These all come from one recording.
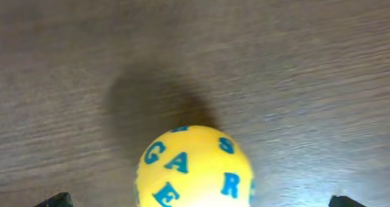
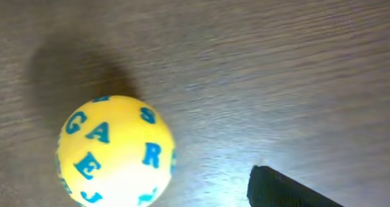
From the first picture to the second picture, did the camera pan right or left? right
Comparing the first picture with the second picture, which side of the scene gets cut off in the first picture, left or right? right
